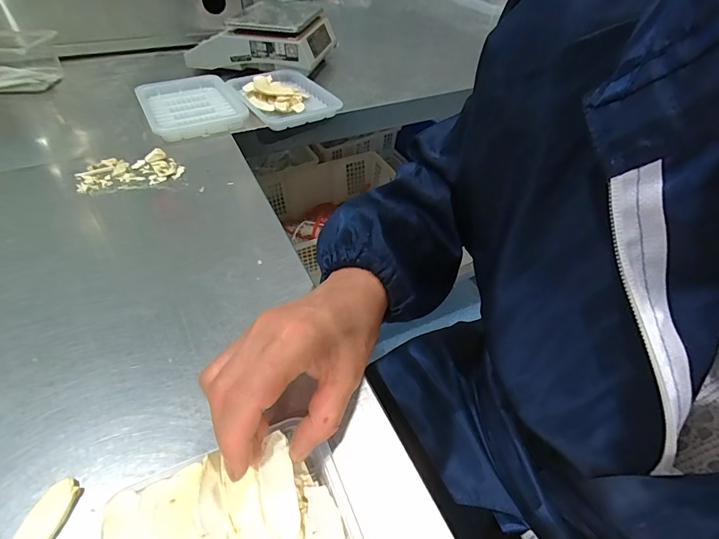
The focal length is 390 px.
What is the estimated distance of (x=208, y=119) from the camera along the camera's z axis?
0.56m

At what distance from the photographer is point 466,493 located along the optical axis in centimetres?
35.7

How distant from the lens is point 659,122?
140 mm

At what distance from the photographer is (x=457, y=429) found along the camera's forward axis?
0.40 m

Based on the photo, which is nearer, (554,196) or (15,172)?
(554,196)

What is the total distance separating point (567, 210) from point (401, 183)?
169 mm

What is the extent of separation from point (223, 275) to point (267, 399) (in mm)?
206

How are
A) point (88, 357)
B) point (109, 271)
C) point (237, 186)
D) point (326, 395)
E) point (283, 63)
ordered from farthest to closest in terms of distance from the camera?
point (283, 63) > point (237, 186) > point (109, 271) > point (88, 357) > point (326, 395)

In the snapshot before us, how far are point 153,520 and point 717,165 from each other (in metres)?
0.30

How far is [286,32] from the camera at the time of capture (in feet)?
2.15

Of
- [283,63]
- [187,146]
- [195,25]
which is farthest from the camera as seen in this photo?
[195,25]

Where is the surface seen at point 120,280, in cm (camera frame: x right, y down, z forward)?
(-22.4, 1.1, 36.4)

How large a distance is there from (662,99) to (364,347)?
7.29 inches

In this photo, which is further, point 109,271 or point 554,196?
point 109,271

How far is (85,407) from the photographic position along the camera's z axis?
282mm

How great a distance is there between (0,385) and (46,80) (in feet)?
1.98

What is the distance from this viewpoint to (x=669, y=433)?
0.485 feet

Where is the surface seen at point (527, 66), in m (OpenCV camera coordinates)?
(0.083, -0.101, 0.193)

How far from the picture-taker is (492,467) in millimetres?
368

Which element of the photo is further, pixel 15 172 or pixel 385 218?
pixel 15 172

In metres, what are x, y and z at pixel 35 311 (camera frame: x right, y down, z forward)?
(-0.280, 0.036, 0.336)

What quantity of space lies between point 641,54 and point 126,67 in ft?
2.73

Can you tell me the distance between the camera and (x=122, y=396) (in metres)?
0.29
